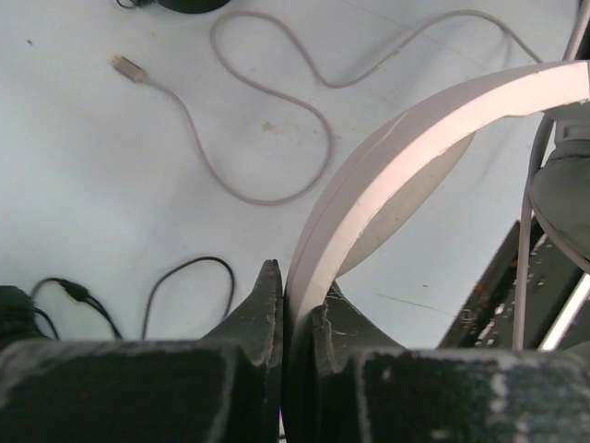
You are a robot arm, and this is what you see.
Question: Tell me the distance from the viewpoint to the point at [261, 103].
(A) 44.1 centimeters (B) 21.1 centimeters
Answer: A

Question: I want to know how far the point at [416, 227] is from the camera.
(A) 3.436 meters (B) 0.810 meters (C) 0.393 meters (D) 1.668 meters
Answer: C

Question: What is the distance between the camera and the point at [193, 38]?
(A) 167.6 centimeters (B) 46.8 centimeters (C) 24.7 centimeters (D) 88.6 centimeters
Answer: B

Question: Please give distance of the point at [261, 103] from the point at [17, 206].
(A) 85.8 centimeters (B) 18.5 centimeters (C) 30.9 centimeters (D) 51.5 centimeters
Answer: C

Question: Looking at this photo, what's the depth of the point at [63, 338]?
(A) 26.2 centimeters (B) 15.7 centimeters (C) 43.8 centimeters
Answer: C

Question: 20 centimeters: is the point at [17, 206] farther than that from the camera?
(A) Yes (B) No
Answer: A

